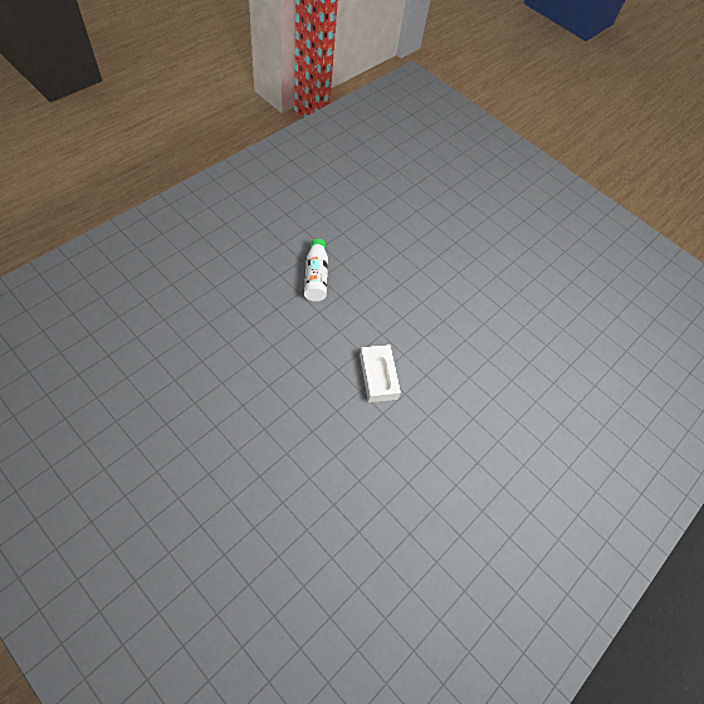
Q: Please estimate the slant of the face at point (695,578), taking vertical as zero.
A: 0°
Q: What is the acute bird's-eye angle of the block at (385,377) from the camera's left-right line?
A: 81°
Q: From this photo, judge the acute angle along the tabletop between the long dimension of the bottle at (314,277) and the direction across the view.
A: 89°
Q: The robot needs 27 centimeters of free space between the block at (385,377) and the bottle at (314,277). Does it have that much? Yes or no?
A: no
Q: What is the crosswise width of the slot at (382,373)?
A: 2 centimeters
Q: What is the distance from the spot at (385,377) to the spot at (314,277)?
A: 24 centimeters
